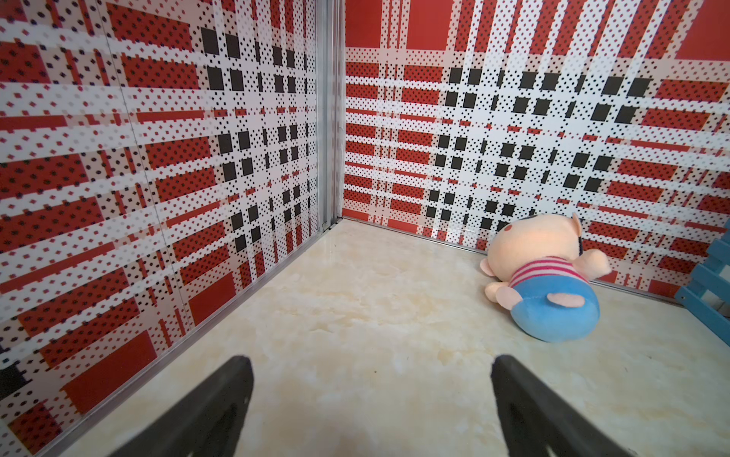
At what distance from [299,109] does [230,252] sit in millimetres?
257

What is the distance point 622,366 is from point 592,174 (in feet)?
0.906

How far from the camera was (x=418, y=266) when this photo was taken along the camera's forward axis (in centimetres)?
42.8

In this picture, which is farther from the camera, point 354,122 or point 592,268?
point 354,122

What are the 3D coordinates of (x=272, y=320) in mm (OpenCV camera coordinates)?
(-114, 107, 308)

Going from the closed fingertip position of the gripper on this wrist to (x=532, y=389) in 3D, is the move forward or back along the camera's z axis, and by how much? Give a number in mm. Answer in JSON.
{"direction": "back", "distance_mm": 20}

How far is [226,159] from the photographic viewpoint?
0.332m

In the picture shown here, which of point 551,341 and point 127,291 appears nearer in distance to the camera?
point 127,291

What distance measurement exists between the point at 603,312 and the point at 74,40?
2.070 feet

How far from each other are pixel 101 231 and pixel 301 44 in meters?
0.367

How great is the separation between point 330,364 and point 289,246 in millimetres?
289

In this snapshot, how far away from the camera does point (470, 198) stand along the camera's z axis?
0.502 meters

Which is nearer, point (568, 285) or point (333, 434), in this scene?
point (333, 434)

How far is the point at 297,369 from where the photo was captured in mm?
257

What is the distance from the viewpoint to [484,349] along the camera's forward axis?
0.292 meters

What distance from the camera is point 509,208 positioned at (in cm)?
48.3

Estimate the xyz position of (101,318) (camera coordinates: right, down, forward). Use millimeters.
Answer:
(-253, 83, 242)

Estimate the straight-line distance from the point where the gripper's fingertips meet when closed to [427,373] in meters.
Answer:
0.199

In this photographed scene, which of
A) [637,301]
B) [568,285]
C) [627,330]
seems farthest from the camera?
[637,301]

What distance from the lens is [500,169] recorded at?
46.4cm

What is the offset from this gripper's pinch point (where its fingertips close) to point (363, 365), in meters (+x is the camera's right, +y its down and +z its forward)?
(-0.004, 0.085, 0.170)

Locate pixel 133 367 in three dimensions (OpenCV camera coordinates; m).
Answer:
(-0.256, 0.145, 0.279)

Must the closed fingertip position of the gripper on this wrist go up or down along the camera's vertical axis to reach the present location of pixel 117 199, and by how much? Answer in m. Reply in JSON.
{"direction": "up", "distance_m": 0.073}

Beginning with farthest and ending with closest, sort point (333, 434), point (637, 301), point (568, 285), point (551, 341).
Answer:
point (637, 301), point (551, 341), point (568, 285), point (333, 434)

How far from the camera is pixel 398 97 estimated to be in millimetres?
485

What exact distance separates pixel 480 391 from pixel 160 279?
358mm

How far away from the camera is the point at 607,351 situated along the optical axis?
304 mm
